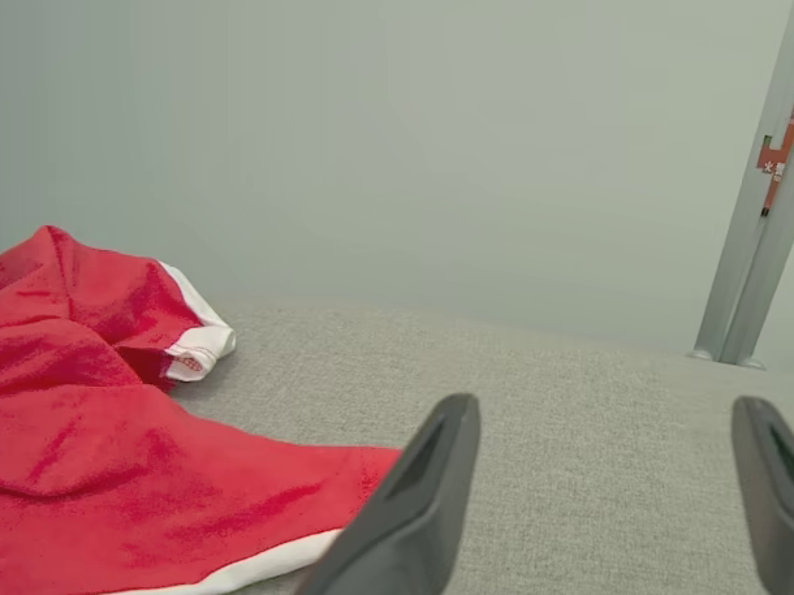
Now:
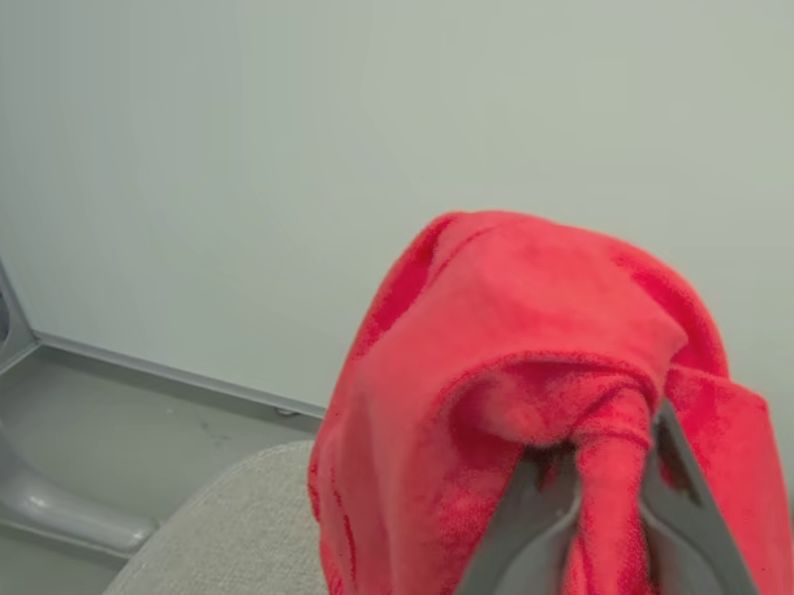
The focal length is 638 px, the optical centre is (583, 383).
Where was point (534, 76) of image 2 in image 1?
[391, 52]
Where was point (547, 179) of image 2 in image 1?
[410, 134]
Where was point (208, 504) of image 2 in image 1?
hidden
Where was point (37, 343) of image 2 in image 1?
out of view
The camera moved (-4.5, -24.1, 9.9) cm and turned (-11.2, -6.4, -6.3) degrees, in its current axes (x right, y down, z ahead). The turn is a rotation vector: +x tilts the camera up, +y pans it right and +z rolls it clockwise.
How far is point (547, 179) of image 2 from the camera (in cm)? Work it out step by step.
Same point in image 1: (410, 134)
Lens distortion: small
Corrected for the turn = (410, 134) rotated by (11.2, 6.4, 6.3) degrees = (508, -31)
Shift in y = -31 - 179 = -210 px
Pixels from centre = -31 - 383 = -414 px
Depth = (focal length × move down - pixels from centre × move ahead) / shift = (638 × (-24.1) - (-414) × 9.9) / (-210) = (-15375.8 - (-4098.6)) / (-210) = -11277.2 / (-210) = 53.7 cm
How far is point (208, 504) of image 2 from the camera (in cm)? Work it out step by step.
Same point in image 1: hidden, so can't triangulate
Depth by eye ≈ 32.4 cm
